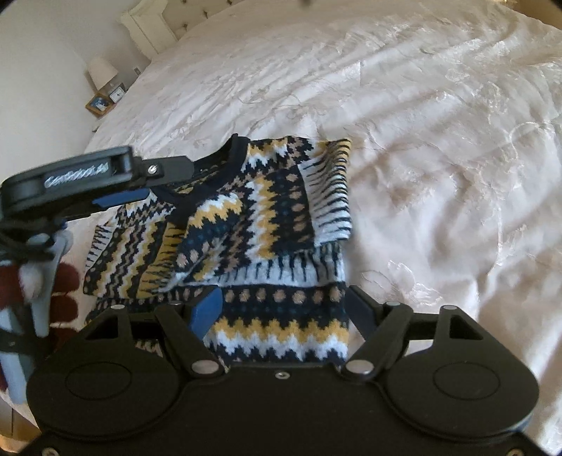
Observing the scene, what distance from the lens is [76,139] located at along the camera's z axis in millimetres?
1337

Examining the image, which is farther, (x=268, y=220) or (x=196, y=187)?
(x=196, y=187)

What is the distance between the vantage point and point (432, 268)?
0.196m

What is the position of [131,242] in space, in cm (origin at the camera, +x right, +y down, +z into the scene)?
(-23.8, 1.6, 35.8)

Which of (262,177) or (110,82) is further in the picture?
(110,82)

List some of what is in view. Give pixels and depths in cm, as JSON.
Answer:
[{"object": "sweater", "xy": [266, 224], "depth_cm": 27.1}, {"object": "bed", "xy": [438, 140], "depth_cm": 24.5}]

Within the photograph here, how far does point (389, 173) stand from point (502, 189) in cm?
12.4

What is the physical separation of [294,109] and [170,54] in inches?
50.20

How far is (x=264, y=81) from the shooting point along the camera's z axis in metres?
0.476

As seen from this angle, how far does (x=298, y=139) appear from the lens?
0.330m

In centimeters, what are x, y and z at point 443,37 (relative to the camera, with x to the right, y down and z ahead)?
(33.9, -41.5, 36.2)

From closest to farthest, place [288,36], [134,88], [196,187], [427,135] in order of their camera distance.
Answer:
[427,135] → [196,187] → [288,36] → [134,88]

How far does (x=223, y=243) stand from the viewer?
0.935ft

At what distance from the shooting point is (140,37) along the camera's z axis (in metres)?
1.194

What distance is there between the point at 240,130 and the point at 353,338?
13.76 inches

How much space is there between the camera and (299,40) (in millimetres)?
566

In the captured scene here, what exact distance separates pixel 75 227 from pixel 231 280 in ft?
1.789

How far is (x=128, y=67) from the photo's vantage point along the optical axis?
142.2cm
